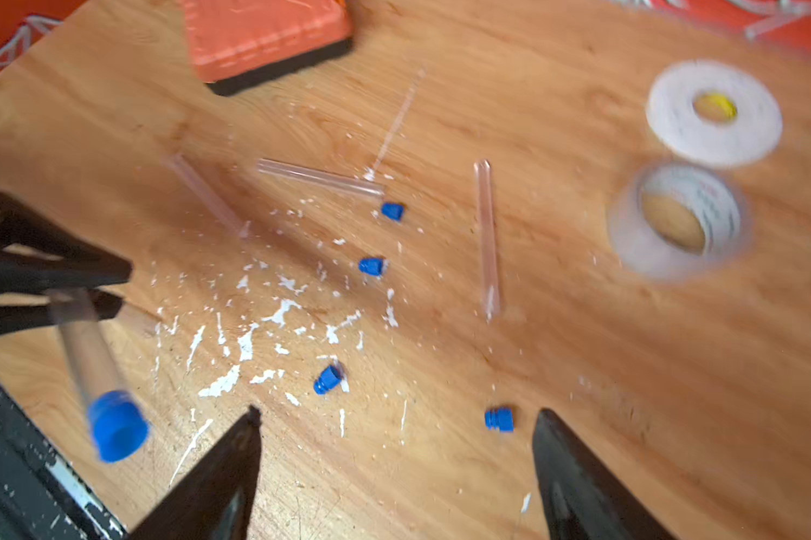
A rangefinder aimed at the blue stopper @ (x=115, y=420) accidentally measured the white tape roll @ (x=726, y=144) instead. Is the resulting reading for the blue stopper too low or too high?
[1] too low
[2] too high
-> 2
If the white tape roll were nudged slightly to the right from the camera's view, would the white tape roll and the blue stopper end up closer together or further apart?
[1] closer together
[2] further apart
-> 2
Which direction should a lid resting on the blue stopper be shifted in the image to cover the white tape roll instead, right or left?
[1] right
[2] left
-> 1
